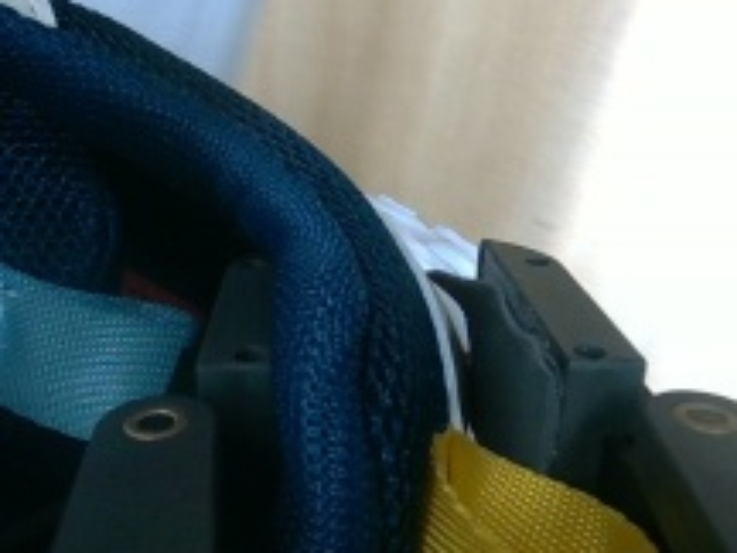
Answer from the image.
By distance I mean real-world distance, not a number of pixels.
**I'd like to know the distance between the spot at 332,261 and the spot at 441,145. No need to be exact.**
About 100 millimetres.

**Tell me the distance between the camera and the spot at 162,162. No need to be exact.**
About 96 millimetres.

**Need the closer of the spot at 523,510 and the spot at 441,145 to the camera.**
The spot at 523,510.

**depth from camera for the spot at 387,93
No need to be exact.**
About 181 millimetres.

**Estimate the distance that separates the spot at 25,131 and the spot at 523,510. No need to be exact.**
About 78 millimetres.

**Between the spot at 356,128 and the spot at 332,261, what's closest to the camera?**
The spot at 332,261.

